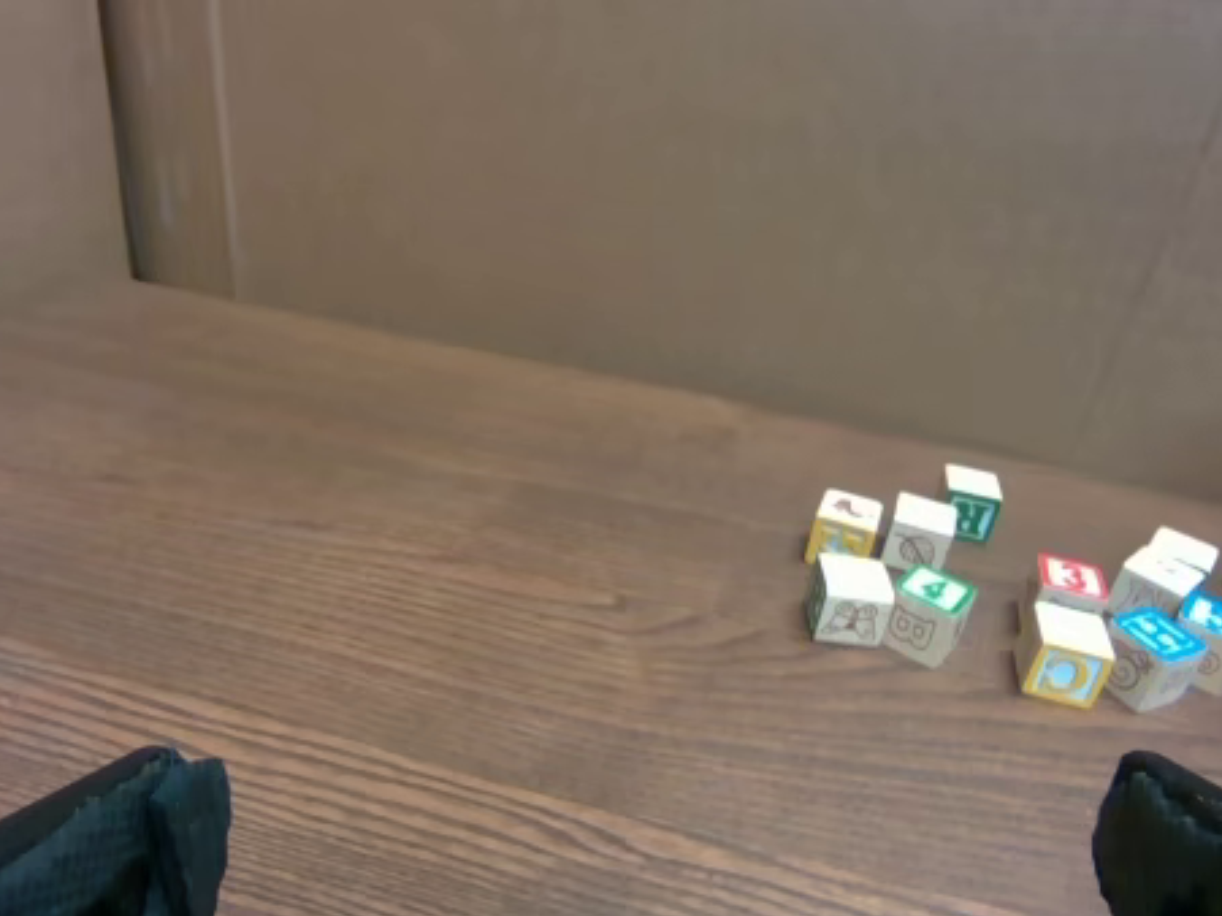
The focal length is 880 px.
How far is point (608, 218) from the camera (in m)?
0.62
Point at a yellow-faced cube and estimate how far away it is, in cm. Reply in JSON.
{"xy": [1063, 654], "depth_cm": 37.2}
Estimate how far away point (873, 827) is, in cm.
31.1
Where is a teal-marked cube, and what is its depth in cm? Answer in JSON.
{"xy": [971, 486], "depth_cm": 48.8}
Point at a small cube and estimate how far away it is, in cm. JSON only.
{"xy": [852, 600], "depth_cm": 38.6}
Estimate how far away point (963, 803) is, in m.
0.33
